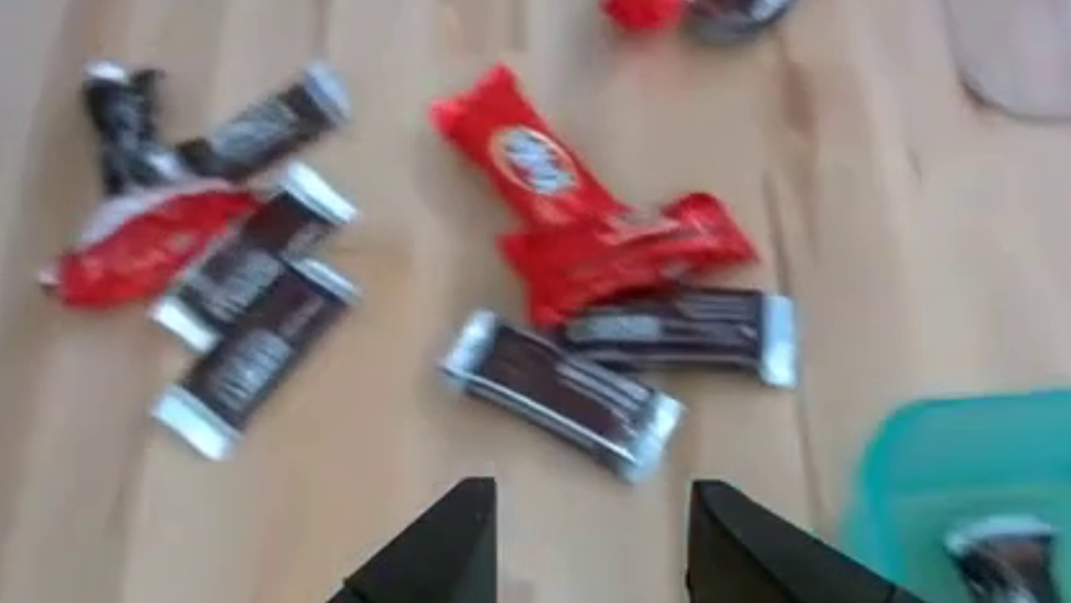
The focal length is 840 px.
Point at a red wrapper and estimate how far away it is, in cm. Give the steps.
Position in the image: (487, 119)
Edges: (495, 185), (554, 135)
Size in the image = sqrt((554 - 495)^2 + (185 - 135)^2) = 77 px
Actual size: about 2.9 cm
Depth = focal length * actual size / size in the image = 840 * 2.9 / 77 = 31.6 cm
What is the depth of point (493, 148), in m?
0.305
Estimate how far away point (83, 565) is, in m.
0.273
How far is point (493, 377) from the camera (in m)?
0.273
